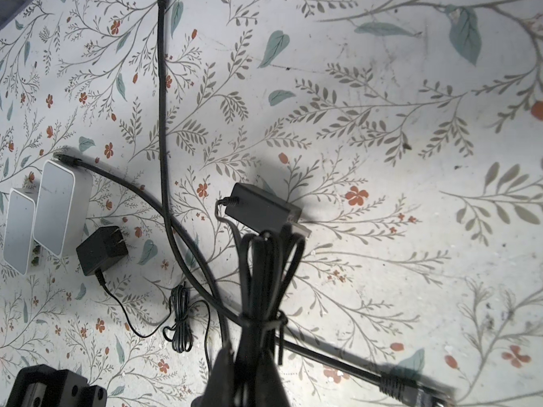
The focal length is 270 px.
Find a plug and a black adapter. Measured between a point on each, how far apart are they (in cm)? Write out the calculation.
Plug: pixel (256, 208), depth ≈ 20.6 cm
Black adapter: pixel (103, 249), depth ≈ 29.1 cm
Difference across the image ≈ 16.5 cm
Depth difference = 29.1 - 20.6 = 8.5 cm
Distance = √(difference across the image² + depth difference²) = √(16.5² + 8.5²) = 18.6 cm
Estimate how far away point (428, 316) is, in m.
0.18
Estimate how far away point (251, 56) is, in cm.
23.6
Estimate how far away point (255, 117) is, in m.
0.24
